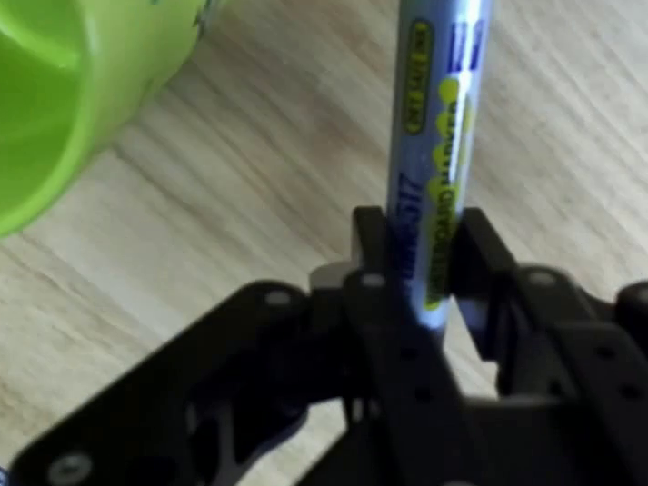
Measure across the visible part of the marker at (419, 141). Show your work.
Actual size ~ 1.8 cm
Edges: (391, 140), (472, 145)
Apparent size = sqrt((472 - 391)**2 + (145 - 140)**2) = 81 px
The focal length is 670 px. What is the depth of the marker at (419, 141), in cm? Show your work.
Distance = focal length * actual size / apparent size = 670 * 1.8 / 81 = 14.9 cm
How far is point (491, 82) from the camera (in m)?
0.188
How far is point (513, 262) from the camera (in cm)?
13.8
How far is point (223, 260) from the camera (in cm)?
23.1
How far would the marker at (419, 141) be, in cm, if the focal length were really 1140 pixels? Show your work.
Distance = focal length * actual size / apparent size = 1140 * 1.8 / 81 = 25.3 cm
